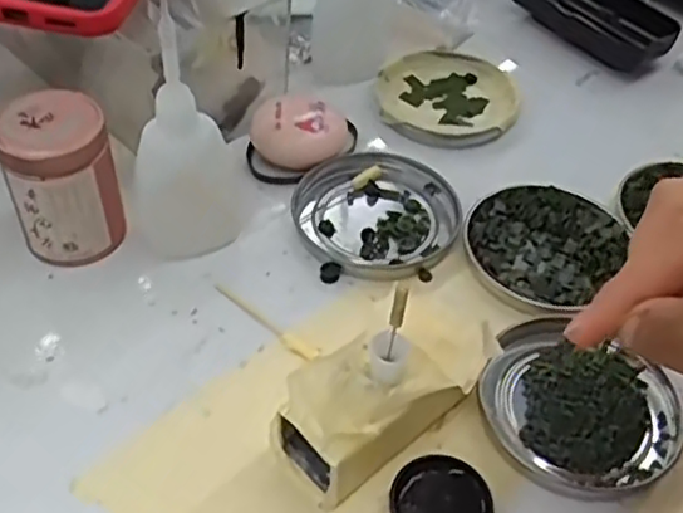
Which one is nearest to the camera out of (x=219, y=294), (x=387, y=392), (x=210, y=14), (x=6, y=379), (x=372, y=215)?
(x=387, y=392)

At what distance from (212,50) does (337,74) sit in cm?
10.7

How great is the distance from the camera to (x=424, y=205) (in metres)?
0.39

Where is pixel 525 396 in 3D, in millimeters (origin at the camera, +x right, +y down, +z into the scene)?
(74, 57, 317)

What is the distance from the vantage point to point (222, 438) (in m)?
0.30

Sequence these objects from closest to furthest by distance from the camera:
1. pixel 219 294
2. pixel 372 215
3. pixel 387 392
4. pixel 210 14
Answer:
1. pixel 387 392
2. pixel 219 294
3. pixel 372 215
4. pixel 210 14

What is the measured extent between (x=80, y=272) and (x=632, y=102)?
0.33 m

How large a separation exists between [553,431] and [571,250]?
0.328 ft

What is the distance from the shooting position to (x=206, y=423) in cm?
30.3

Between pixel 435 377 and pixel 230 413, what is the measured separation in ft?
0.27

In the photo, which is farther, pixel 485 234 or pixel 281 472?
pixel 485 234

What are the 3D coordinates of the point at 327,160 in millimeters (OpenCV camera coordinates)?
(-7, -49, 397)

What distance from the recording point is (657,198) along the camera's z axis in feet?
0.78

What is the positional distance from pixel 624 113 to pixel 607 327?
0.943ft

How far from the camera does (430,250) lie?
37.0 cm

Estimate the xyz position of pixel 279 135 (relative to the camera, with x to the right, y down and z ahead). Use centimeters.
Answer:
(-3.1, -6.1, 39.5)

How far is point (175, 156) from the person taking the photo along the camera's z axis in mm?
323

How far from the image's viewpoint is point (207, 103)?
1.350 ft

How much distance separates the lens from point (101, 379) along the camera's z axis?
313mm

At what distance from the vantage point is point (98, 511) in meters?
0.28

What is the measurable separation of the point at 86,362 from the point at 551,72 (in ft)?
1.09

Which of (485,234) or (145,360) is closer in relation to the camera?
(145,360)

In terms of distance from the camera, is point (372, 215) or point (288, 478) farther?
point (372, 215)
